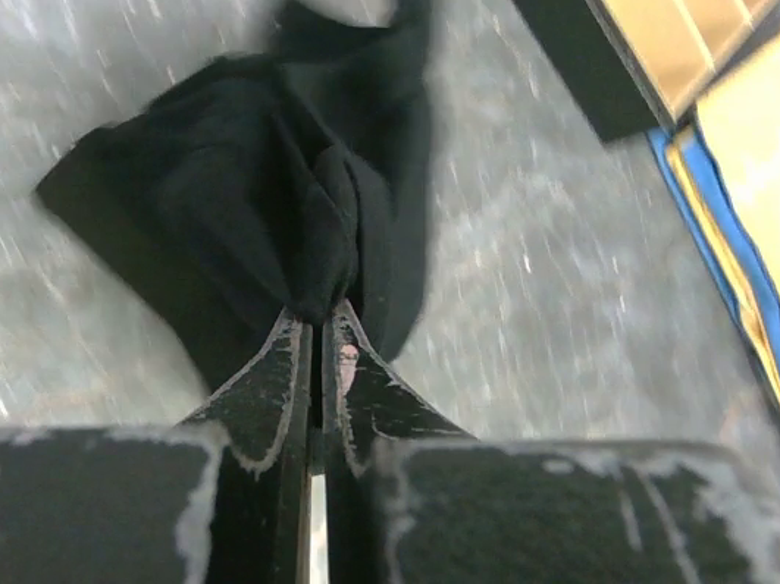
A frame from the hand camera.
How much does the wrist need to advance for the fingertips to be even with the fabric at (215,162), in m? 0.090
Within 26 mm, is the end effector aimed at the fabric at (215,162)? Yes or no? No
